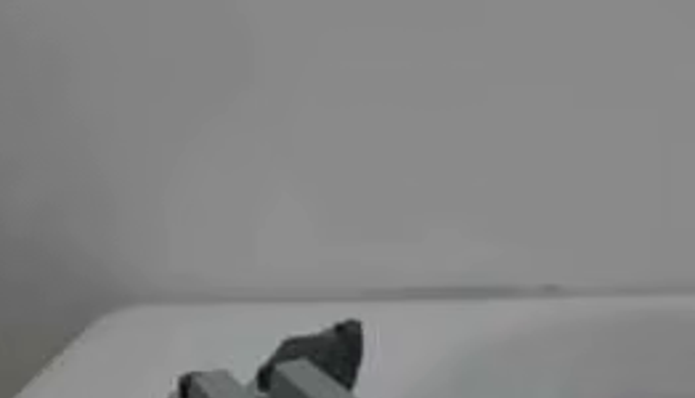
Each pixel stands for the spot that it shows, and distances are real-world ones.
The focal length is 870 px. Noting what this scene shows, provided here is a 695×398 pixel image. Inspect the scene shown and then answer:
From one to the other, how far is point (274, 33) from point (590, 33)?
232 mm

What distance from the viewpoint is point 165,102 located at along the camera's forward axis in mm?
684

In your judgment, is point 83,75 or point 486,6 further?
point 83,75

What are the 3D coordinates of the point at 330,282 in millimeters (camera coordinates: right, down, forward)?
(-11, 64, 705)

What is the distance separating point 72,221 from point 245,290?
0.144 meters

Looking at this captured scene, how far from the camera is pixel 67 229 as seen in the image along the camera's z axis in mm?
731

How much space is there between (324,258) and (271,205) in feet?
0.191

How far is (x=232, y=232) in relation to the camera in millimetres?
708

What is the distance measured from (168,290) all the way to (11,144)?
0.163 metres

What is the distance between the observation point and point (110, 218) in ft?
2.368

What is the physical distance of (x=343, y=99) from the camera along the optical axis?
25.96 inches

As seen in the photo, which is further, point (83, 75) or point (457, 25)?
point (83, 75)

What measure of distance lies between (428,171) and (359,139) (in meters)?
0.057

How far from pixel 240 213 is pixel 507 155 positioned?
21.3cm

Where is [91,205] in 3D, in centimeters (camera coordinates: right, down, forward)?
(-19.4, 0.3, 72.1)

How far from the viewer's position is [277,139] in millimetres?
678

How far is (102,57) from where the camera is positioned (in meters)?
0.682

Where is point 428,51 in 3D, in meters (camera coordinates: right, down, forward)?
(0.060, -0.109, 0.637)

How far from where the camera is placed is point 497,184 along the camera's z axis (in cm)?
65.7

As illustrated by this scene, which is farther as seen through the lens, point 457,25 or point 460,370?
point 457,25

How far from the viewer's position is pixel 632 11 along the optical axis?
0.600 metres

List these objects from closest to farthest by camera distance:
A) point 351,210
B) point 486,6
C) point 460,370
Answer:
1. point 460,370
2. point 486,6
3. point 351,210

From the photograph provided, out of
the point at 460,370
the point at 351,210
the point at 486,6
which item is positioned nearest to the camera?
the point at 460,370
